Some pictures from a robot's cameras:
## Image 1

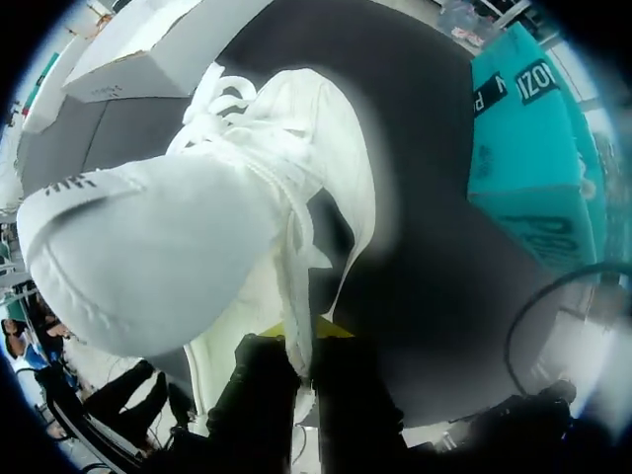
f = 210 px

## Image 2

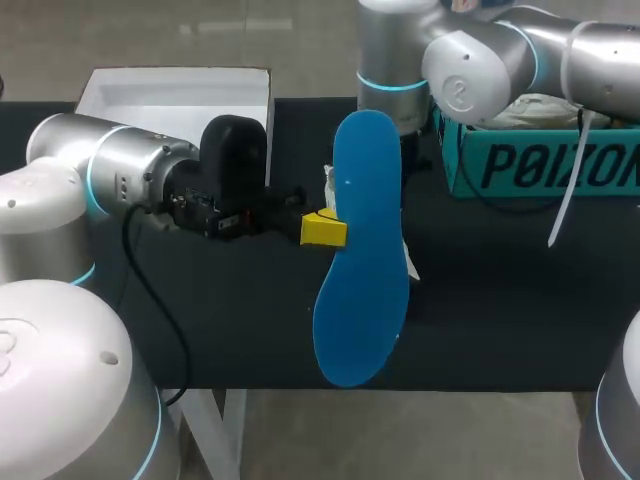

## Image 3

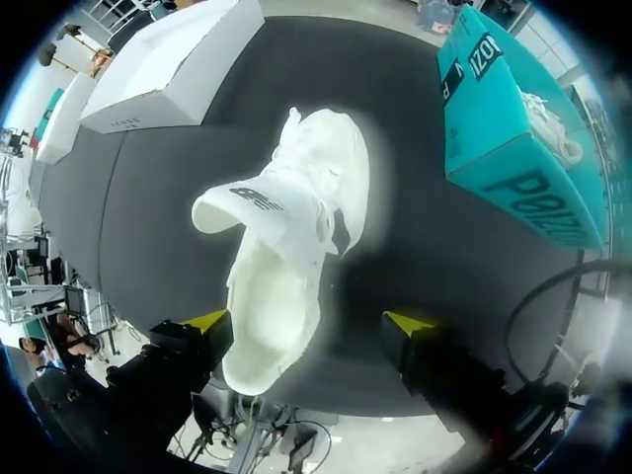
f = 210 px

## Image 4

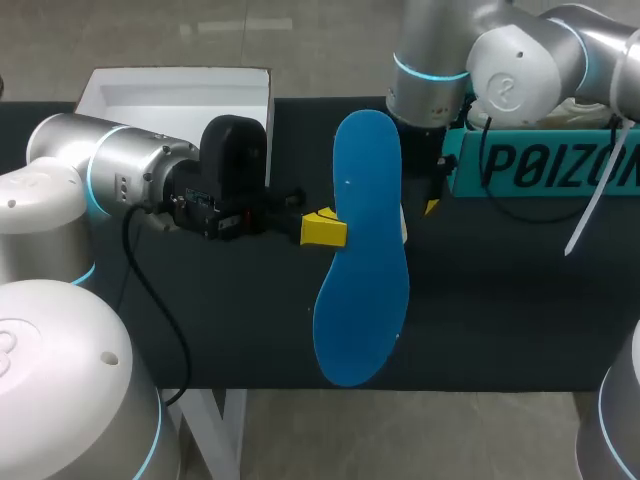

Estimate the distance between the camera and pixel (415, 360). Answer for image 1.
21.4 cm.
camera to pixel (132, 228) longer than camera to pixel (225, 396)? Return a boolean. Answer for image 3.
False
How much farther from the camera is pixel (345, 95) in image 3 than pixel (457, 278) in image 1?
3.2 cm.
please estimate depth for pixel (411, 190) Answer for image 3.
23.3 cm.
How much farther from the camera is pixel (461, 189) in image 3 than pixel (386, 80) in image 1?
4.3 cm.
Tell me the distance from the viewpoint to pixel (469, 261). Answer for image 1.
20.3 cm.
